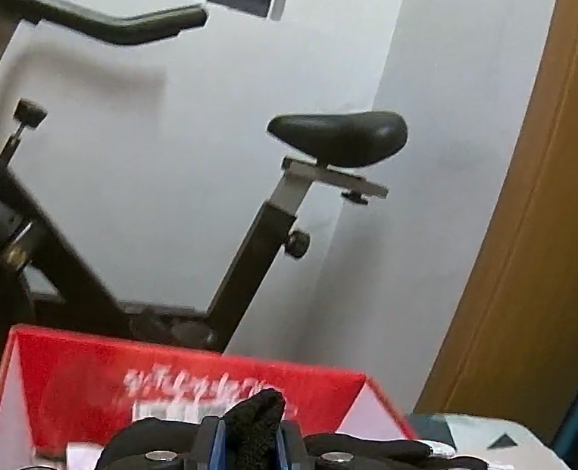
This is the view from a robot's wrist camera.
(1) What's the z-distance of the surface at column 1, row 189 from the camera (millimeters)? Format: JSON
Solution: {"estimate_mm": 840}
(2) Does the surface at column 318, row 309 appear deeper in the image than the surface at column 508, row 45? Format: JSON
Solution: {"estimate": true}
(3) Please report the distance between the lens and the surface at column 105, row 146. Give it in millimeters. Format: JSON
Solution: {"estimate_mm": 1131}
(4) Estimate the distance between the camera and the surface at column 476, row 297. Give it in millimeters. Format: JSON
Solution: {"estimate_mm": 814}
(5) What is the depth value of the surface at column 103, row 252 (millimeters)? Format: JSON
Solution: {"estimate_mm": 1188}
